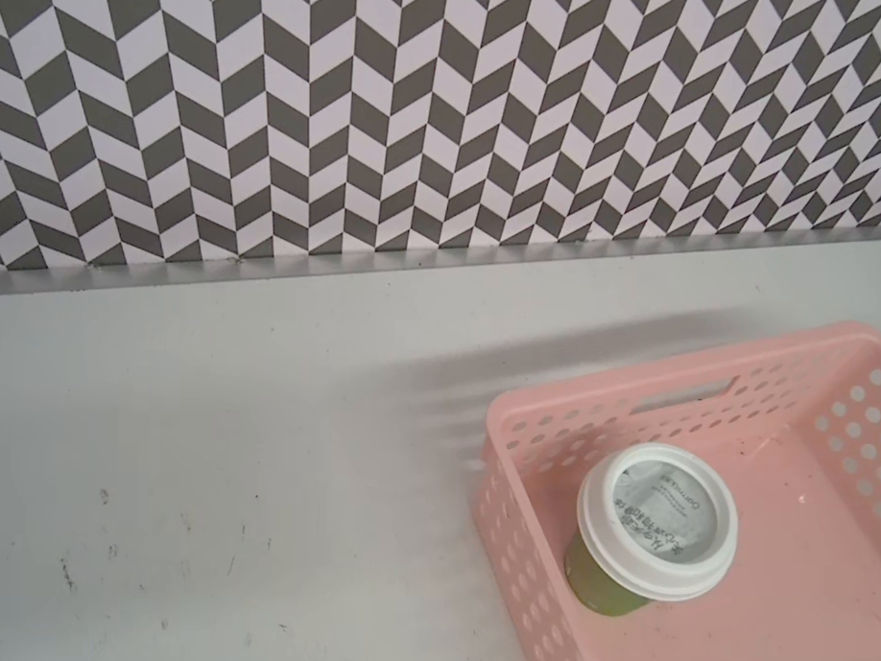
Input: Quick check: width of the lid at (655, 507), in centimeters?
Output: 7.1 cm or so.
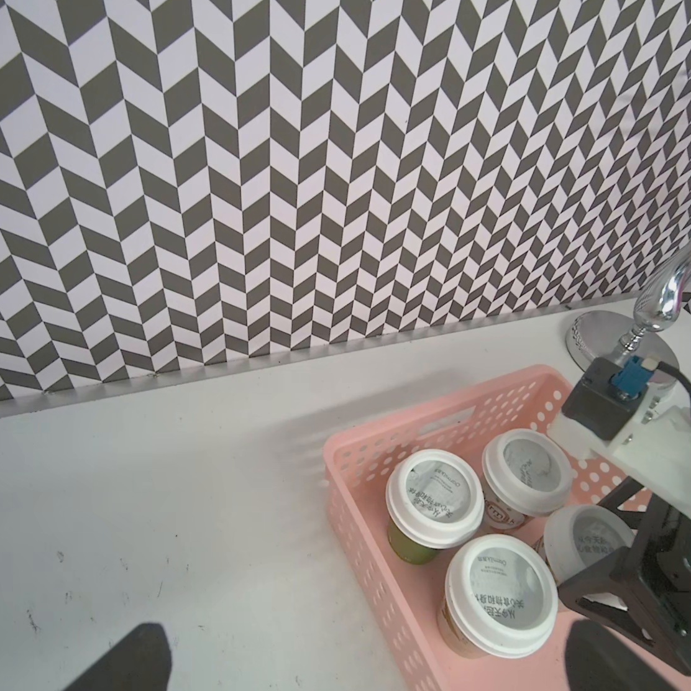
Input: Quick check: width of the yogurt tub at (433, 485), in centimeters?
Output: 6.9 cm or so.
